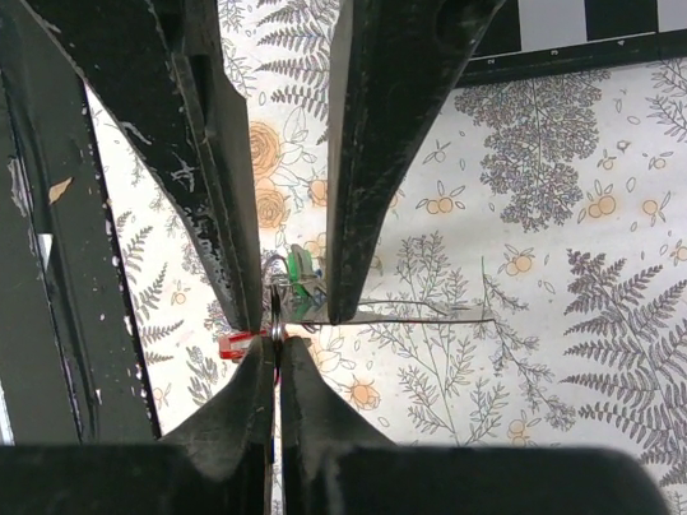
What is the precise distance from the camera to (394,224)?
37.2cm

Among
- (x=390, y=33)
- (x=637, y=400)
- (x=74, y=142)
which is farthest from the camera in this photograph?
(x=74, y=142)

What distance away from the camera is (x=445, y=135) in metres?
0.368

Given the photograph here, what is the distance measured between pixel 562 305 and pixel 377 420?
0.458 feet

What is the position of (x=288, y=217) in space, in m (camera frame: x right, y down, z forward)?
(-0.039, -0.027, 0.379)

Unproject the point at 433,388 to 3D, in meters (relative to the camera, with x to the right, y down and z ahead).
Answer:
(0.059, 0.087, 0.370)

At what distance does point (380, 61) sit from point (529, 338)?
0.314 meters

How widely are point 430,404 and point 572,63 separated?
8.91 inches

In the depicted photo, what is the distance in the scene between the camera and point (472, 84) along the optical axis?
0.351 meters

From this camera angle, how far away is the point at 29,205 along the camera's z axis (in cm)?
39.6

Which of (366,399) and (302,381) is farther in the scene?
(366,399)

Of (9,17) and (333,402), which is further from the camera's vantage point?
(9,17)

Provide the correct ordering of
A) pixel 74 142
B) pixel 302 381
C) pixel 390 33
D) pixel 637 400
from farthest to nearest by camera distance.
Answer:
pixel 74 142, pixel 637 400, pixel 302 381, pixel 390 33

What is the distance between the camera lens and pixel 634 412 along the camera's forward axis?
359mm

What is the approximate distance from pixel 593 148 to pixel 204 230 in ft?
1.039

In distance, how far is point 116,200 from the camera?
1.283 feet

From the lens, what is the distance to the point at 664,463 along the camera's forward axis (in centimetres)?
35.7

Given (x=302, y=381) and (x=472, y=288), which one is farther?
(x=472, y=288)

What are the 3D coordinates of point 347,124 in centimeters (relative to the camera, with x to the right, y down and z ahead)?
(0.0, -2.2, 9.2)

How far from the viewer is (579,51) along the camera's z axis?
34.1cm

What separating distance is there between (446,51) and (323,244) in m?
0.306

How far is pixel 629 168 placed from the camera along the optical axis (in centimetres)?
35.7

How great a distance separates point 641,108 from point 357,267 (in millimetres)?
311
